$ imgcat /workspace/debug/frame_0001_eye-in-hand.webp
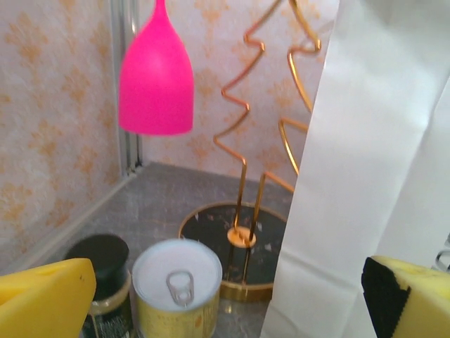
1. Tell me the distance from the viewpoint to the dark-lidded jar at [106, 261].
180 mm.
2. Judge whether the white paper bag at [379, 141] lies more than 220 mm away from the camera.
No.
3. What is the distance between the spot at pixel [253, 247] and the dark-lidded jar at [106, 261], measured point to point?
189 mm.
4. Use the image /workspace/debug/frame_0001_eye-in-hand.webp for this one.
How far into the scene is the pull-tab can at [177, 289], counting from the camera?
218 mm.
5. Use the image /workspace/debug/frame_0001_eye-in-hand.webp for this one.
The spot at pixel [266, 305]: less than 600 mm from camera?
Yes.
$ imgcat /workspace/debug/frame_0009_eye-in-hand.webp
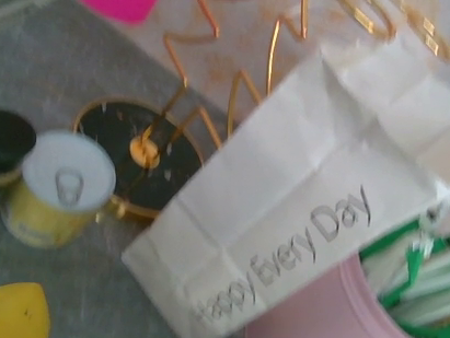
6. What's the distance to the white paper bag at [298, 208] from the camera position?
285 mm.
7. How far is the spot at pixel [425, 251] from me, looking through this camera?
293 mm.
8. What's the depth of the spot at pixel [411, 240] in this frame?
294 mm.
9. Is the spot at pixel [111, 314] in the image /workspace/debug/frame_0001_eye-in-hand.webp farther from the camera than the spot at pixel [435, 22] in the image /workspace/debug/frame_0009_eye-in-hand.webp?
No.
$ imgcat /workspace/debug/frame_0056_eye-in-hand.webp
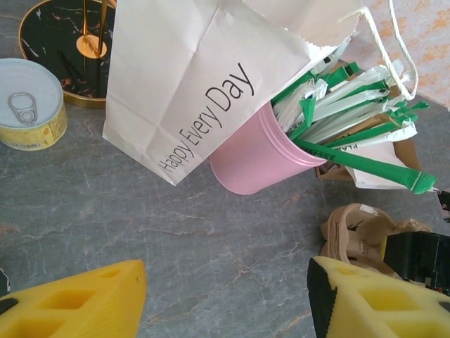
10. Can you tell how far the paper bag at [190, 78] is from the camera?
192 mm.
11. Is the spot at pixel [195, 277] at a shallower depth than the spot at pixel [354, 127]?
No.
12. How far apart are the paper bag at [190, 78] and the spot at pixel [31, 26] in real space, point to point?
268 mm.
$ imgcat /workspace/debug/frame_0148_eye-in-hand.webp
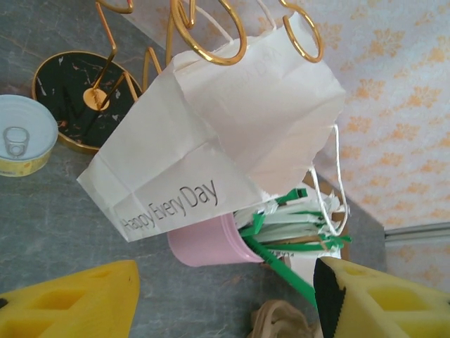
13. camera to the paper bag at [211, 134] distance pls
184 mm.
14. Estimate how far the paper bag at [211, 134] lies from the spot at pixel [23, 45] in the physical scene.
358 mm.
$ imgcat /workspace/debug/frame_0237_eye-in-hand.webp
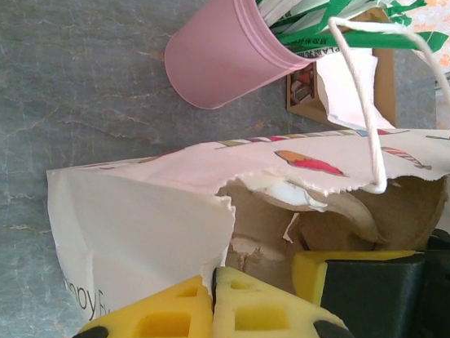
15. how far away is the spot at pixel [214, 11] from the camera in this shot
291 mm.
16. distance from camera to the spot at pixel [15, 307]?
265 mm.
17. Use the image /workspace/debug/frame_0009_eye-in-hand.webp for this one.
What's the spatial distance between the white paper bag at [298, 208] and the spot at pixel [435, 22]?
396 mm.
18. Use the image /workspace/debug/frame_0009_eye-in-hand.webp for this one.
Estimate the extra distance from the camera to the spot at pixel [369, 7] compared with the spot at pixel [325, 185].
270 mm.
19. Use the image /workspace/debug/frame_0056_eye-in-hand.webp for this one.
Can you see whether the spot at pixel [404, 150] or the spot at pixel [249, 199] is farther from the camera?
The spot at pixel [404, 150].
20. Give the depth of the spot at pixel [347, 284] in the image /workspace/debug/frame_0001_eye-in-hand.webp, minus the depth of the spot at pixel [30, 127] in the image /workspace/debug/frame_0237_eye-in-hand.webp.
-109 mm.
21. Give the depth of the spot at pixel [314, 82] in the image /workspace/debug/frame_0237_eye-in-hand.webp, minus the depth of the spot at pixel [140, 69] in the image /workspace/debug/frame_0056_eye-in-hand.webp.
242 mm.
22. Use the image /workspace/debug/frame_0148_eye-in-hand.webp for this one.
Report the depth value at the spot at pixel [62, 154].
365 mm.
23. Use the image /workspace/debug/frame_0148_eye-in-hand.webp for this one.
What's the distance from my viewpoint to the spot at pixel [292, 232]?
327 mm.
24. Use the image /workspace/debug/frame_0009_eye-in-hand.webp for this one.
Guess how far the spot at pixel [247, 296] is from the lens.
332 mm.
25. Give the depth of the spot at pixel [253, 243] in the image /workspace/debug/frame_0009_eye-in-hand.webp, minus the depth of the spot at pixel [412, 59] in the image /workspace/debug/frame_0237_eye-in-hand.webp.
-456 mm.
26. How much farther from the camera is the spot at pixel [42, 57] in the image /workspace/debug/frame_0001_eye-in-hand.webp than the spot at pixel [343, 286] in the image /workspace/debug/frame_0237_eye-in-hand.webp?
208 mm.
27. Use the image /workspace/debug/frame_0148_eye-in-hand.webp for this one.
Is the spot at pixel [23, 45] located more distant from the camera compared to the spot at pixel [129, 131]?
Yes.
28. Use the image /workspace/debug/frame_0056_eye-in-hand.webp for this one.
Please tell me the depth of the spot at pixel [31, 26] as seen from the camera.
327 mm.
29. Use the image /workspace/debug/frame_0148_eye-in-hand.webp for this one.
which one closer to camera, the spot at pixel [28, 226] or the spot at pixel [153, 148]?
The spot at pixel [153, 148].
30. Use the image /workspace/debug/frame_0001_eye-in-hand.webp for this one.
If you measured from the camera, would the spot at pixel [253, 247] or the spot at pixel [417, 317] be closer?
The spot at pixel [417, 317].
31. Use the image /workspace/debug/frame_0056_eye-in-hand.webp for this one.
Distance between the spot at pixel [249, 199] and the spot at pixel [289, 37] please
297 mm.
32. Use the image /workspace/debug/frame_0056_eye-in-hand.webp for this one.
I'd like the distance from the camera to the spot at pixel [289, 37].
136 mm.
